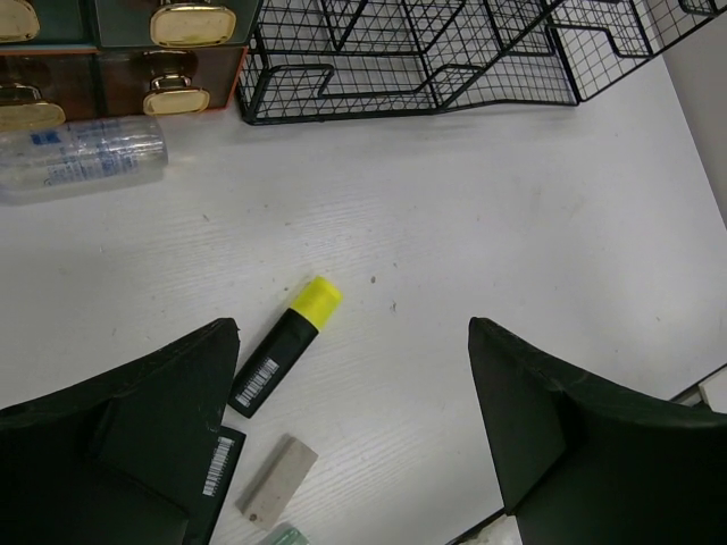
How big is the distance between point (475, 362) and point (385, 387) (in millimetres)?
203

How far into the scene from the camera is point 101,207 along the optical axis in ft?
0.90

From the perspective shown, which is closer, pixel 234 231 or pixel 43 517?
pixel 43 517

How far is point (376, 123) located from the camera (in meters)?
0.38

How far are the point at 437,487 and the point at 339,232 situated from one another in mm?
209

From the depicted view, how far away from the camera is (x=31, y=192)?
26.0cm

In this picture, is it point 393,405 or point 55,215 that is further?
point 393,405

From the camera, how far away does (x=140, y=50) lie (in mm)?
227

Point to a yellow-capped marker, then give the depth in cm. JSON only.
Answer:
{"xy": [284, 346], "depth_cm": 29.3}

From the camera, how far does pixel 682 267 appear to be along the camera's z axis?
1.788 ft

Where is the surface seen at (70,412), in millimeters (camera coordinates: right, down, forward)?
(-48, 22, 72)

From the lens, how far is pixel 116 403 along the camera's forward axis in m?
0.08

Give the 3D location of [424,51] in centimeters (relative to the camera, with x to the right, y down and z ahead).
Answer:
(5.4, -21.2, 41.2)

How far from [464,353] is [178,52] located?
0.29 m

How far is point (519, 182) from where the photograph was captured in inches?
17.63

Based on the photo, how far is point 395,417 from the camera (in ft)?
1.09

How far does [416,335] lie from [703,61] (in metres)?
0.59
